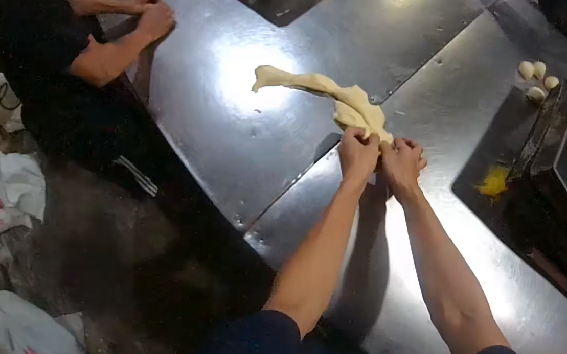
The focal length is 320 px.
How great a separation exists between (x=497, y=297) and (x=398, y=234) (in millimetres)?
288

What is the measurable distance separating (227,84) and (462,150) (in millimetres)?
552

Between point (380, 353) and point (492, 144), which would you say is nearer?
point (380, 353)

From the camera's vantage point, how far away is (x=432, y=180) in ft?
1.983

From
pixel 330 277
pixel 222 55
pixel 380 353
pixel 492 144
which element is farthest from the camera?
pixel 222 55

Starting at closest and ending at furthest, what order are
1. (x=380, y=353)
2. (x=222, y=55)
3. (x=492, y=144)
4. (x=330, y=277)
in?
(x=330, y=277) → (x=380, y=353) → (x=492, y=144) → (x=222, y=55)

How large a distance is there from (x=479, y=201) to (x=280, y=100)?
0.492 metres

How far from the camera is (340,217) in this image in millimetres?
461

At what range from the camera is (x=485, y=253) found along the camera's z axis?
0.561m

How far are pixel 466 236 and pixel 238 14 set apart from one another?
2.583ft

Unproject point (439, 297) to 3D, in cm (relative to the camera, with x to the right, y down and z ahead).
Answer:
(20.3, 17.3, 37.2)

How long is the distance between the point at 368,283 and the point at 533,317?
16.58 inches

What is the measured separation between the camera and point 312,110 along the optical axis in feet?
2.181

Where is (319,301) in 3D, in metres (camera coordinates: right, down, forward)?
(0.041, 0.168, 0.399)

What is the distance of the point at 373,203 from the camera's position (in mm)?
606

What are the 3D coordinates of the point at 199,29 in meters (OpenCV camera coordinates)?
(-0.241, -0.376, 0.753)

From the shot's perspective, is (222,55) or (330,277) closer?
(330,277)

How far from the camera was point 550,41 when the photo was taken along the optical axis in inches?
25.62

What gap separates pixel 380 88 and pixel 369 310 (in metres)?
0.483

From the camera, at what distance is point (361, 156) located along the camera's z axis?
52.6cm

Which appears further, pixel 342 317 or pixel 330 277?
pixel 342 317

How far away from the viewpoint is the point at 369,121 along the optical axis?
628 millimetres

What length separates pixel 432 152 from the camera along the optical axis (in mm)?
618
